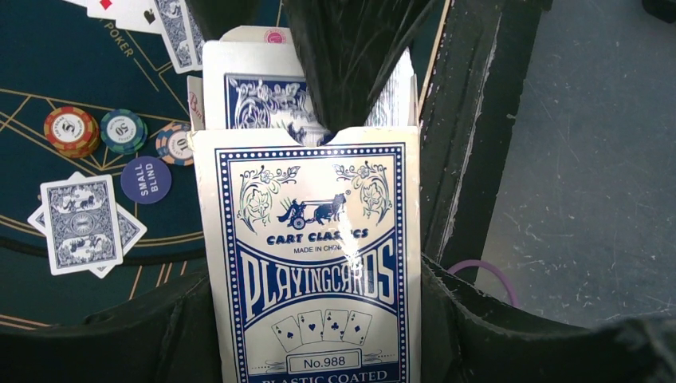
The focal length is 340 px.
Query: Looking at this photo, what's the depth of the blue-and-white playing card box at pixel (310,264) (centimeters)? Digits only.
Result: 9.9
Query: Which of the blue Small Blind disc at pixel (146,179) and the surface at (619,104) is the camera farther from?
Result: surface at (619,104)
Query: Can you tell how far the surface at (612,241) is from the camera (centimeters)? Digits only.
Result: 41.6
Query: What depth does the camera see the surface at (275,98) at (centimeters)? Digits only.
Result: 9.6
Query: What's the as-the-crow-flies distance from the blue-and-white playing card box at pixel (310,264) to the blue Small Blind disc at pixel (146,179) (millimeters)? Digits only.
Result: 302
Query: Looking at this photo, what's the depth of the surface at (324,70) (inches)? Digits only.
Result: 3.3
